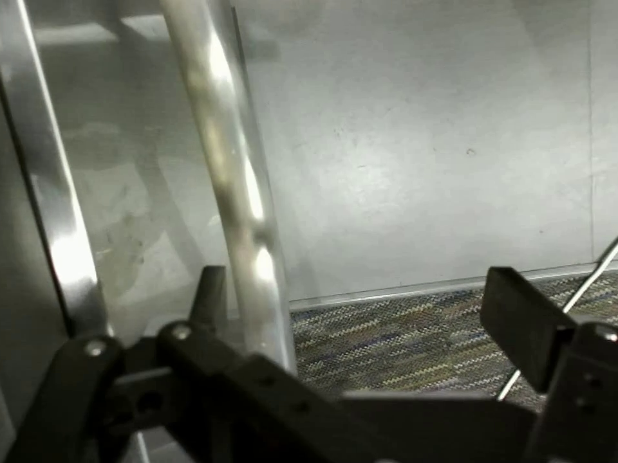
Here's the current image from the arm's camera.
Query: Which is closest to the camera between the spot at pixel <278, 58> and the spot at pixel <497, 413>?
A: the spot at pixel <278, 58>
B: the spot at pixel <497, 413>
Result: B
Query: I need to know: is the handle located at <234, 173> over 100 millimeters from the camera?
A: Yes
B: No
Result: A
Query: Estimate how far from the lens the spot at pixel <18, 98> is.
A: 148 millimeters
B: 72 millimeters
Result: A
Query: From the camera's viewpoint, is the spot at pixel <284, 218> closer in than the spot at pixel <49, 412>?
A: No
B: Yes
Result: A
